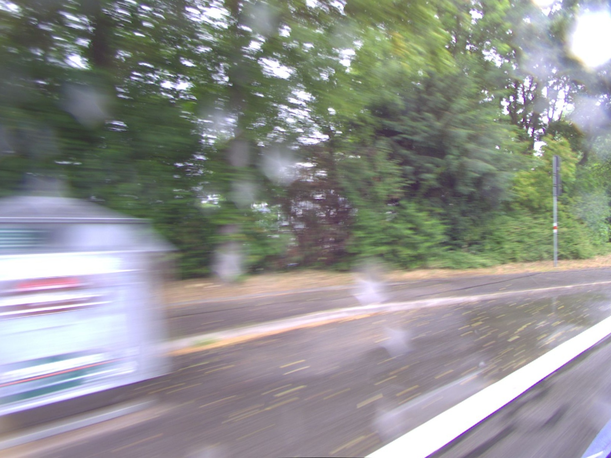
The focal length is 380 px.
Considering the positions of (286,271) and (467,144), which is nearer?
(286,271)

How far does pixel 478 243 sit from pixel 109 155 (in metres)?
9.58

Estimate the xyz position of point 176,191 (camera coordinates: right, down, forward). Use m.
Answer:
(-2.58, -0.72, 7.76)

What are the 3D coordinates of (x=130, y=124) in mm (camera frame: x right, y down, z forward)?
(-2662, -1541, 5920)

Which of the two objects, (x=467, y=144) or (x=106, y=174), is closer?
(x=106, y=174)

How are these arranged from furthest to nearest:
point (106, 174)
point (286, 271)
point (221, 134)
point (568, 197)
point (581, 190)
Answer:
point (581, 190), point (568, 197), point (286, 271), point (221, 134), point (106, 174)

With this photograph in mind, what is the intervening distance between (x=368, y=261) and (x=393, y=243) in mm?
932

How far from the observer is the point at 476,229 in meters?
11.0

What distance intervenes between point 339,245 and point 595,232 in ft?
39.3

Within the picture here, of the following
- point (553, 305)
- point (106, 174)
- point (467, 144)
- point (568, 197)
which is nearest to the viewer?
point (106, 174)

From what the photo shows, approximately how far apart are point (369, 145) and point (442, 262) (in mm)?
3673

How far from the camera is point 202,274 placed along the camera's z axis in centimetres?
769

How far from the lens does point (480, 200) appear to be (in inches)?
447

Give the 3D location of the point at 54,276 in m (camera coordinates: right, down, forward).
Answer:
(-1.66, 0.30, 2.61)

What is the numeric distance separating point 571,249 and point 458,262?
5829 millimetres

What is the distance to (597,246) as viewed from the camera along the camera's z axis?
1531 centimetres

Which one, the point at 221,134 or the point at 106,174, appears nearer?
the point at 106,174

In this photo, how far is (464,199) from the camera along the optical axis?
1067 centimetres

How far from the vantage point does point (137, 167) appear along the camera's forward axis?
6.50m

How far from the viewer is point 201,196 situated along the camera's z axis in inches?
312

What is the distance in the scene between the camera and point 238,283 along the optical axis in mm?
6959

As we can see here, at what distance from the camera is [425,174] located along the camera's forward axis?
9337 mm

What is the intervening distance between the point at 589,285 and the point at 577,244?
490 centimetres
